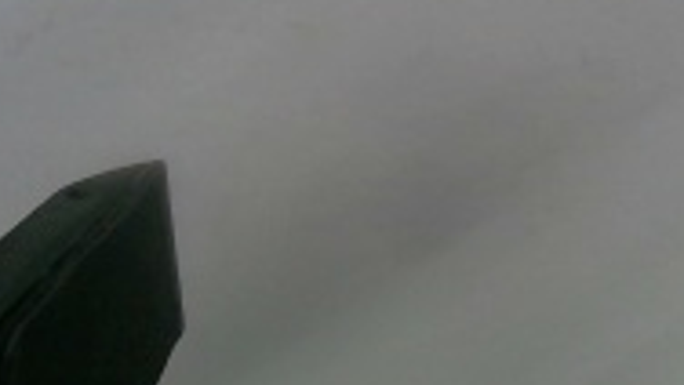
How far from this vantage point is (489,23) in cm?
16.0

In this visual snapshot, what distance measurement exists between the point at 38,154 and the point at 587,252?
118mm

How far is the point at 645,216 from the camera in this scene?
167mm

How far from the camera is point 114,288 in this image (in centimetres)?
8.4

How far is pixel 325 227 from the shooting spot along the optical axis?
0.170 m

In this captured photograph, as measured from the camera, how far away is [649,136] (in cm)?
16.3

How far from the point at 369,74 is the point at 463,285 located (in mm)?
50

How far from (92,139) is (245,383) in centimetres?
6.1

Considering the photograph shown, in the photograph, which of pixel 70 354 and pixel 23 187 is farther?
pixel 23 187

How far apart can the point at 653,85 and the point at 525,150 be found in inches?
1.20

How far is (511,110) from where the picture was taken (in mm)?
164

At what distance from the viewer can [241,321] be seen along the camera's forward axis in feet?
0.573

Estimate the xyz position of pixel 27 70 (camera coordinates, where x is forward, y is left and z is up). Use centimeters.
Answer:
(16.6, 6.3, 2.5)

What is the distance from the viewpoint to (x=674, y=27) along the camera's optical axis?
0.521 ft

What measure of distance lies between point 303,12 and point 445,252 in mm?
59

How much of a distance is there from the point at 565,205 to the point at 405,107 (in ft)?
0.133

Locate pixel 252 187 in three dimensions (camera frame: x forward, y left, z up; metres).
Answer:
(0.169, 0.018, 0.001)

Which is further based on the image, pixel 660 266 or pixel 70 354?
pixel 660 266

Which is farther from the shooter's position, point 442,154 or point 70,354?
point 442,154

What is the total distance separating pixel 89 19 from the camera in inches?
6.45

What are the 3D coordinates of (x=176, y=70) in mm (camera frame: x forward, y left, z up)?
(165, 33, 25)
